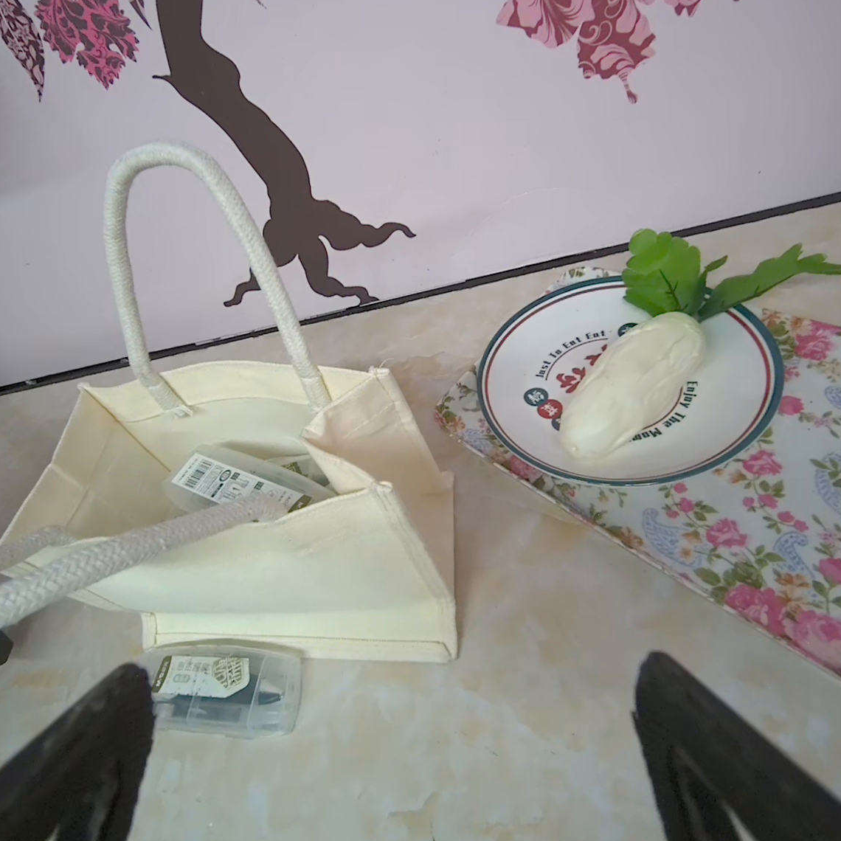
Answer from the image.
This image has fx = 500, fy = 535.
Question: Give me the side offset to the bag at column 330, row 581, measured from the fingertips. Tell me briefly.
Answer: Approximately 0.03 m to the left.

Question: How far is the white radish beyond where the jaws currently end, along the gripper axis? Tell me briefly.
Answer: Approximately 0.24 m.

Question: With 0.2 m more along my pointing direction, would I still be short of the bag at column 330, row 581?
Answer: No

Question: What left-right shift would put the TCP in line with the white radish? Reply in plain English.
Answer: 0.16 m to the right to line up with the white radish.

